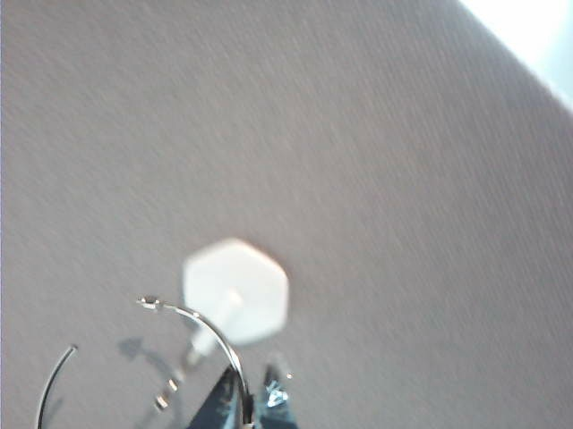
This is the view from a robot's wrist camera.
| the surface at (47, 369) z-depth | 0.141 m |
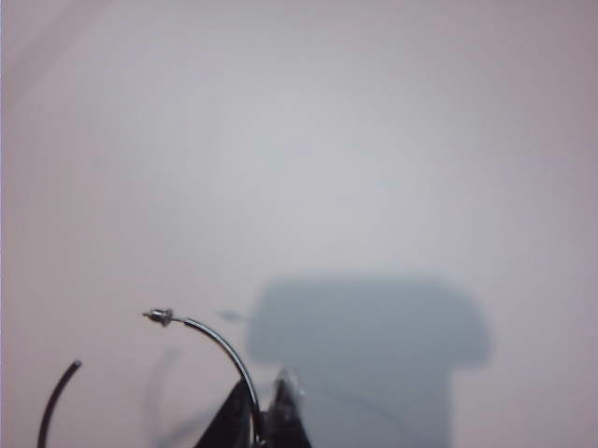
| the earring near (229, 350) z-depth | 0.144 m |
